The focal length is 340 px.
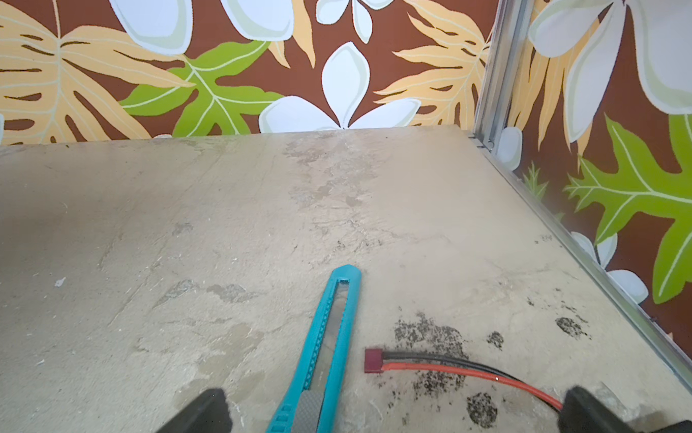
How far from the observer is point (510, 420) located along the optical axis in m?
0.189

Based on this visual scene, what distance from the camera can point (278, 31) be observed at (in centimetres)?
42.6

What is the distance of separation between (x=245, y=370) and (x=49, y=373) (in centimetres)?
11.3

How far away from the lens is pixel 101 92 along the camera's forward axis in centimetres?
44.6

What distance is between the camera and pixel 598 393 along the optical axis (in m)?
0.197

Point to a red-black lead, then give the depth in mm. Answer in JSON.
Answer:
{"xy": [443, 364], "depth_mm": 217}

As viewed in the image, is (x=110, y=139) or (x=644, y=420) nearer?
(x=644, y=420)

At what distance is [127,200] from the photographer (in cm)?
36.4

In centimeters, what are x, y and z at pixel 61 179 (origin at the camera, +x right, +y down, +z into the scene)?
(-28.5, -3.5, 39.3)

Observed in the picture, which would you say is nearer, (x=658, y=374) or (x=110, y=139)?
(x=658, y=374)

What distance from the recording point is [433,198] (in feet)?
1.173

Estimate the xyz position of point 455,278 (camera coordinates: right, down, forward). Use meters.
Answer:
(0.092, 0.047, 0.272)

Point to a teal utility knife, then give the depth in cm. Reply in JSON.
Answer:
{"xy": [313, 384], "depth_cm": 20.8}

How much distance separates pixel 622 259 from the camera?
0.315 m

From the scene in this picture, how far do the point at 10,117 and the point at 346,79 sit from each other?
1.278 ft

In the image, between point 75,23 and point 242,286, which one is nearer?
point 242,286

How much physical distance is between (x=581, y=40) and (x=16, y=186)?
1.959 ft

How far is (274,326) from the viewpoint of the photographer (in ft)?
0.807

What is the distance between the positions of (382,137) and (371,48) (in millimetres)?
108
